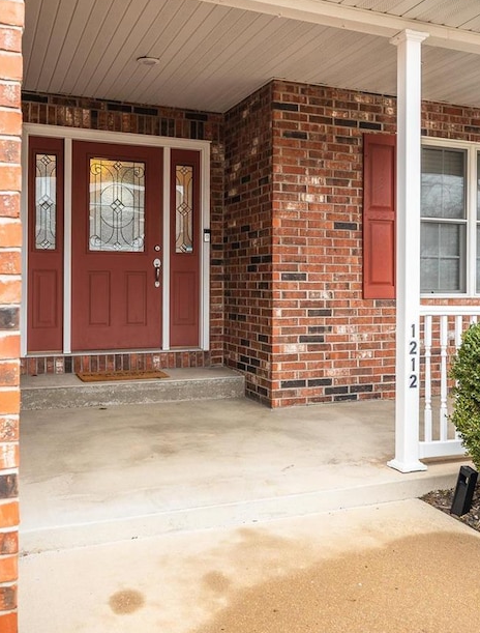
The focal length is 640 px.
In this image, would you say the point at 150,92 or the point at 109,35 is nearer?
the point at 109,35

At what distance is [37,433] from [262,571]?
222 cm

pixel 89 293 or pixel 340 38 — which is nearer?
pixel 340 38

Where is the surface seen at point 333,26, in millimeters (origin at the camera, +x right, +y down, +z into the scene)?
(535, -1659, 3564)

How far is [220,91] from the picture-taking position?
531cm

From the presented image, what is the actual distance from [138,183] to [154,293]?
1.00 metres

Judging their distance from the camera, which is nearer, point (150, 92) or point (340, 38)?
point (340, 38)

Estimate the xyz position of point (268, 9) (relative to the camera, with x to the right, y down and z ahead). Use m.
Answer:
(0.15, -1.64, 3.34)

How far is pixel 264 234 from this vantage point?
524cm

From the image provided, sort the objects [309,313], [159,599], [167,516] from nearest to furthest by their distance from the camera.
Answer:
[159,599] < [167,516] < [309,313]

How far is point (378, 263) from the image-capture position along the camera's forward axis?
5486 mm

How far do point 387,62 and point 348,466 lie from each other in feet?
9.54

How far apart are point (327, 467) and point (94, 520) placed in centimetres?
132

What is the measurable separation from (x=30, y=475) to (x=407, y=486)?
1964 millimetres

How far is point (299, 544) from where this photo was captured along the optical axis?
283 cm

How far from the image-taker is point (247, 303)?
5.56m

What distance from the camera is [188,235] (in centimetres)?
599

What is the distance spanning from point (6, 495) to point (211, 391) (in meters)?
3.91

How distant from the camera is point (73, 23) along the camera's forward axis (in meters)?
3.92

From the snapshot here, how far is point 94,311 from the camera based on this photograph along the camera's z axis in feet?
18.8

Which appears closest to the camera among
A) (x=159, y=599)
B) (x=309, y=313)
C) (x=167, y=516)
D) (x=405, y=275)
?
(x=159, y=599)

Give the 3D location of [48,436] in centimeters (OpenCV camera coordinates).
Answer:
(-122, 76, 421)

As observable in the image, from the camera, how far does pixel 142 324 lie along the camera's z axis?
5877mm
